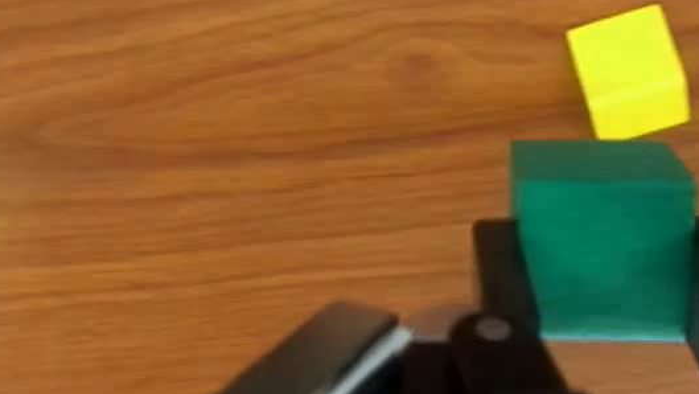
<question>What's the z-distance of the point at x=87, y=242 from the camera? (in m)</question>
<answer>Around 0.365 m.</answer>
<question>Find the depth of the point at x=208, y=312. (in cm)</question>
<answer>Estimated at 36.7 cm.</answer>
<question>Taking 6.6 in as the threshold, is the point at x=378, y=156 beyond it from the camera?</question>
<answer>Yes.</answer>
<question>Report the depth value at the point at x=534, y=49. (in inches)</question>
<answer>Roughly 12.3 in.</answer>
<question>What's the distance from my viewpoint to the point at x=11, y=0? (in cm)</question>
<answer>Somewhere near 33.9 cm.</answer>
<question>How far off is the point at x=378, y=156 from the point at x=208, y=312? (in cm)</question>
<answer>9.0 cm or so.</answer>
